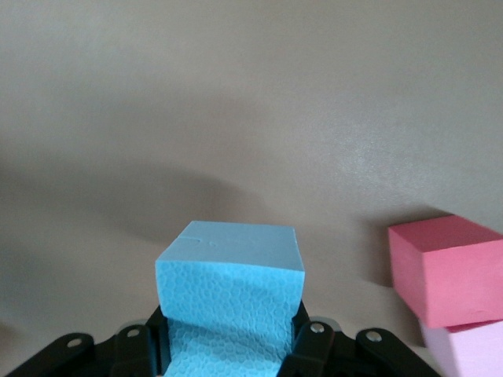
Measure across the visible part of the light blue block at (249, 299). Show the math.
Actual span: about 5.8 cm
Endpoints: (159, 299), (300, 299)
Apparent span = 300 - 159 = 141 px
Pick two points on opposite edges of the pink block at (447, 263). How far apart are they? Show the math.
Actual span: about 8.5 cm
Endpoints: (443, 217), (454, 325)
Apparent span = sqrt((454 - 443)^2 + (325 - 217)^2) = 109 px
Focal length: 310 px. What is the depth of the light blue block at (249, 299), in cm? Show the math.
Distance = focal length * actual span / apparent span = 310 * 5.8 / 141 = 12.8 cm
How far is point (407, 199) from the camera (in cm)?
25.8
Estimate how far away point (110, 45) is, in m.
0.241
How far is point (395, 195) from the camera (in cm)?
25.8
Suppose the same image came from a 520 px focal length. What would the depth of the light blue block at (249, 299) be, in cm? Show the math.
Distance = focal length * actual span / apparent span = 520 * 5.8 / 141 = 21.4 cm
